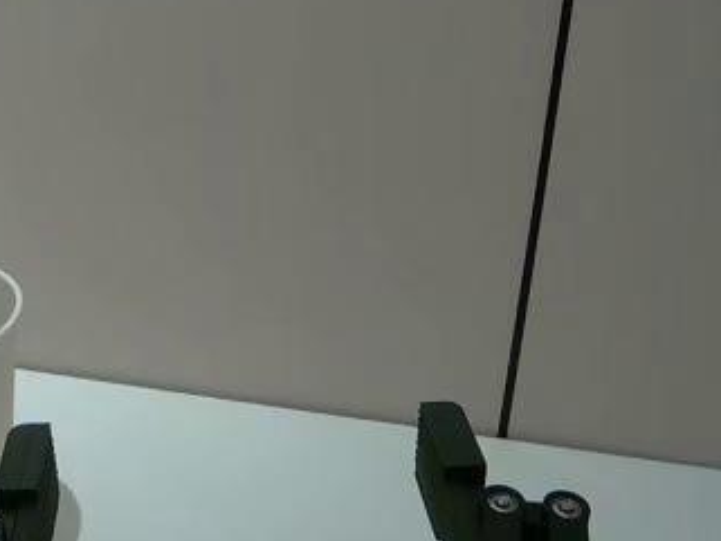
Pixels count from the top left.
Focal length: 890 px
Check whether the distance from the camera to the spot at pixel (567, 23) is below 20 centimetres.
Nope

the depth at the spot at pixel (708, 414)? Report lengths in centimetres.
Around 44.5 centimetres.

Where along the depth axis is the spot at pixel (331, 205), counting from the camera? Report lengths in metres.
That's 0.416 metres.

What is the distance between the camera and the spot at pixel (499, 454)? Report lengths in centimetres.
It's 44.4 centimetres away.

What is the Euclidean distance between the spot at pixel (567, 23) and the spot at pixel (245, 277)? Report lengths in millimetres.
That's roughly 188 millimetres.

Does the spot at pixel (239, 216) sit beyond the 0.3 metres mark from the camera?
Yep

